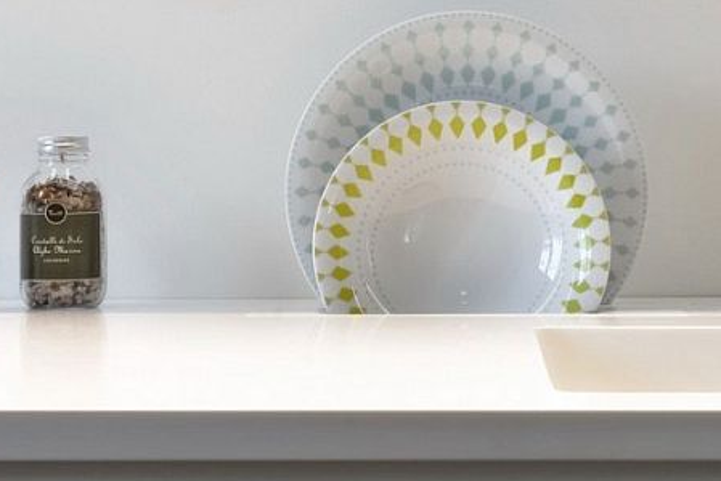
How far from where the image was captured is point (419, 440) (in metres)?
0.68

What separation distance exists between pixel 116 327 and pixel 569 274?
35cm

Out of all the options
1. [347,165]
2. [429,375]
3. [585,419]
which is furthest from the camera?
[347,165]

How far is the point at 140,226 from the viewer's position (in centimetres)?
133

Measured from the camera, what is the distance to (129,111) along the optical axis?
4.31 ft

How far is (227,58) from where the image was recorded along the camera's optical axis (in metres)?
1.31

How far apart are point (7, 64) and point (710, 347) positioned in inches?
25.9

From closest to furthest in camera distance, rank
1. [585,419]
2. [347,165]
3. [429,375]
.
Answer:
[585,419] < [429,375] < [347,165]

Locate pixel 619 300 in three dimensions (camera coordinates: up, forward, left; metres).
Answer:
(-0.05, 1.27, -0.22)

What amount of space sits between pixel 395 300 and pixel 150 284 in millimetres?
254

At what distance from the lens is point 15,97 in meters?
1.32

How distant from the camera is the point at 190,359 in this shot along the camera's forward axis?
87 cm

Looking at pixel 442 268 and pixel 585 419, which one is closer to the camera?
pixel 585 419

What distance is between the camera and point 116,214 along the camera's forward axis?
133 cm

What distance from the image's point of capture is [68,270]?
1.17m

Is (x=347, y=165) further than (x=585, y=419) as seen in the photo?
Yes

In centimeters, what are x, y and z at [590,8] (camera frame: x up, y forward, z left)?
(20, 128, -20)

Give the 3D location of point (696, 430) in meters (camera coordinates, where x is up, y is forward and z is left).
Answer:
(-0.09, 0.66, -0.15)

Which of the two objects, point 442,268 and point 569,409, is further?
point 442,268

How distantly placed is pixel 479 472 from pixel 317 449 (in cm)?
8

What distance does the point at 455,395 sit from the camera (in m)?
0.72

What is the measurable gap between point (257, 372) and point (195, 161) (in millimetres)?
528

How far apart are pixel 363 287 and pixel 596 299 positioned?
184 mm
